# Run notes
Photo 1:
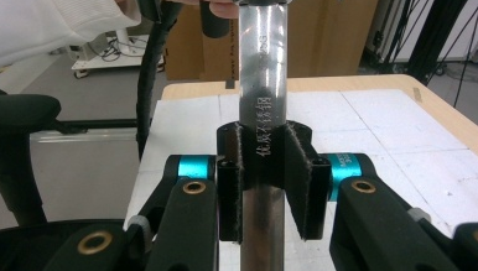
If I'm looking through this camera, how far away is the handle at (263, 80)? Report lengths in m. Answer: By my estimate, the handle at (263, 80) is 0.10 m from the camera.
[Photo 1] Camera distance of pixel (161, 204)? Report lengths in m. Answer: Pixel (161, 204) is at a depth of 0.07 m.
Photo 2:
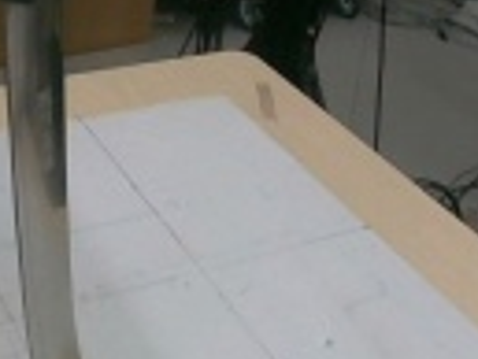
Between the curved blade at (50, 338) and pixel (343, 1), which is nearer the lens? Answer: Between pixel (343, 1) and the curved blade at (50, 338), the one closer to the camera is the curved blade at (50, 338).
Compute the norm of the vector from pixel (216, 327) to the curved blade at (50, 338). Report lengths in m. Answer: The 3D distance between pixel (216, 327) and the curved blade at (50, 338) comes to 0.28 m.
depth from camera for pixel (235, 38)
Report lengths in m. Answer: The range from the camera to pixel (235, 38) is 2.35 m.
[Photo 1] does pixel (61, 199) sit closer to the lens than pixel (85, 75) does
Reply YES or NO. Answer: YES.
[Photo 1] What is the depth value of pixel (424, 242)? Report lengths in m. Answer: Pixel (424, 242) is at a depth of 0.05 m.
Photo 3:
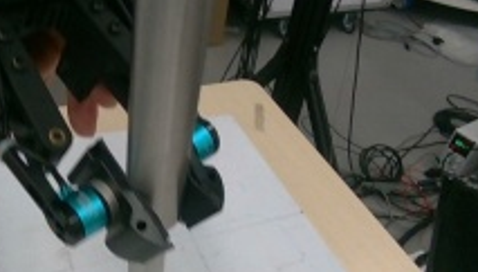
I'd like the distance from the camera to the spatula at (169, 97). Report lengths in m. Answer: From where the picture was taken, the spatula at (169, 97) is about 0.13 m away.
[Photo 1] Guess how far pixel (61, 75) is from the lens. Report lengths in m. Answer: Seen from the camera, pixel (61, 75) lies at a depth of 2.03 m.
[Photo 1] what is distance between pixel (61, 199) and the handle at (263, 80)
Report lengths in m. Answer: As the crow flies, pixel (61, 199) to the handle at (263, 80) is 1.30 m.
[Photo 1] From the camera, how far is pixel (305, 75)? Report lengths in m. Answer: Pixel (305, 75) has a depth from the camera of 1.96 m.
